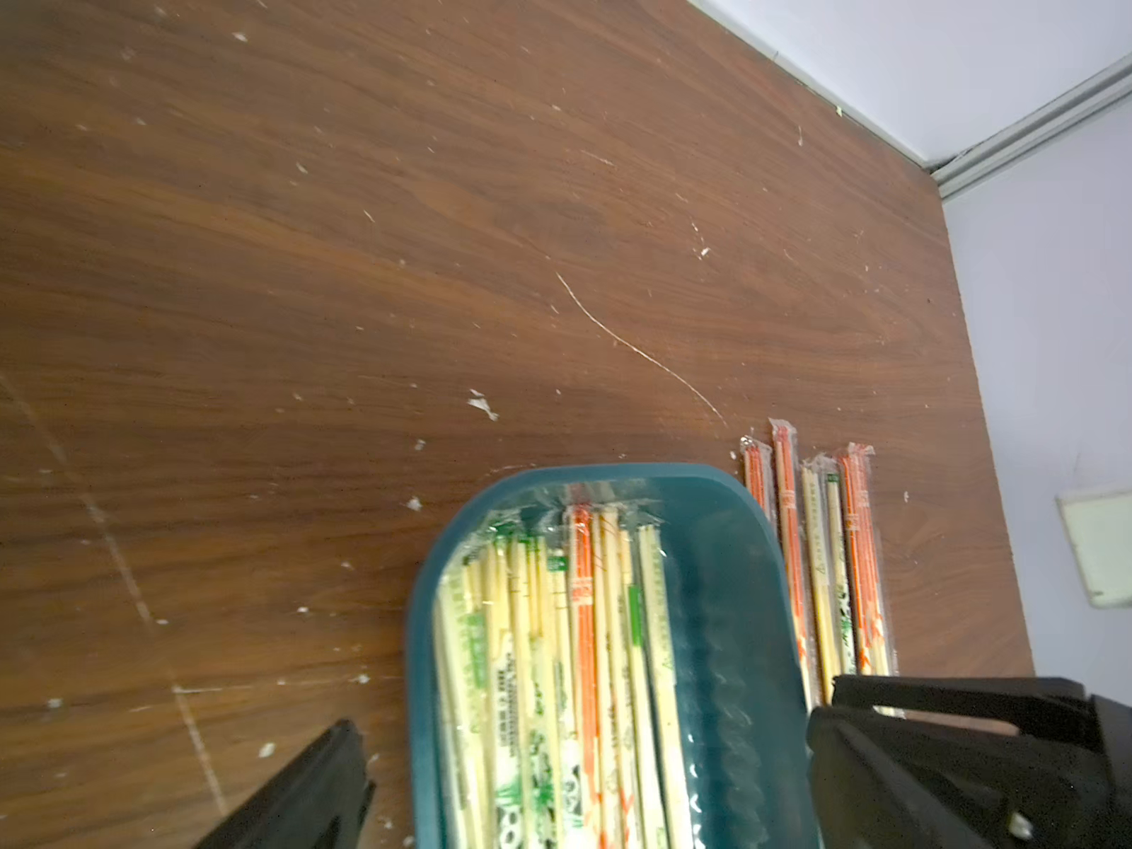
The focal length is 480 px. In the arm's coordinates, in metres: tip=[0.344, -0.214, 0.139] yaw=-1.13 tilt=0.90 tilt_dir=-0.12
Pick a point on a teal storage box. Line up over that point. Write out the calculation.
Teal storage box: pixel (742, 705)
Where the gripper would land: (437, 664)
Error right in the picture ~ 0.136 m
Error up in the picture ~ -0.024 m
Picture right, in the arm's axes = (cos(yaw), sin(yaw)) = (cos(-1.13), sin(-1.13)) = (0.427, -0.904)
Picture up, in the arm's axes = (-sin(yaw), cos(yaw)) = (0.904, 0.427)
Move = error right * picture right + error up * picture up = 0.136 * (0.427, -0.904) + (-0.024) * (0.904, 0.427) = (0.036, -0.133) m
Goal = tip + move = (0.344, -0.214) + (0.036, -0.133) = (0.380, -0.347) m
Length of the move = sqrt(0.036**2 + (-0.133)**2) = 0.138 m
Already lined up (within 0.02 m)? 0.138 >= 0.02, so no
